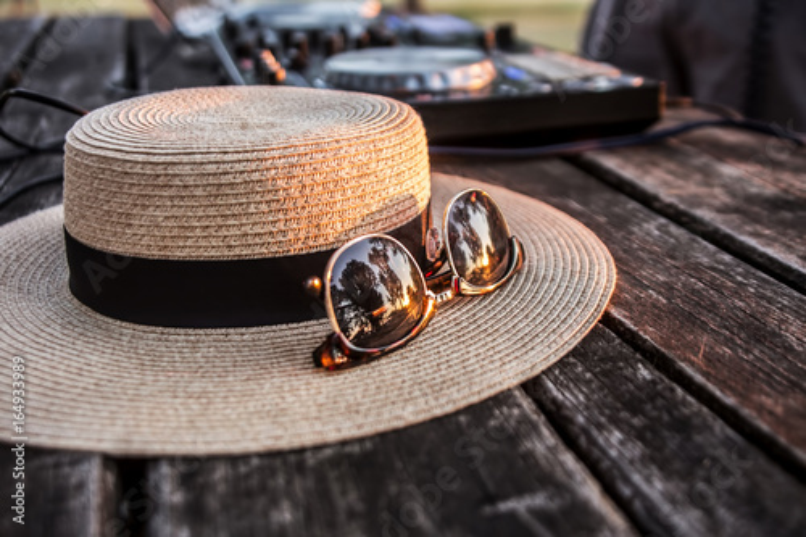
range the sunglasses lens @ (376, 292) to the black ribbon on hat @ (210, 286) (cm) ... 8.0
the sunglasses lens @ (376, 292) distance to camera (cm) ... 55.8
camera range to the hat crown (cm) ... 55.5
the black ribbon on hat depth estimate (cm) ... 56.7
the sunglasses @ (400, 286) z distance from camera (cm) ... 56.6
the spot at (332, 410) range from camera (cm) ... 50.8
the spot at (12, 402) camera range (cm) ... 51.0
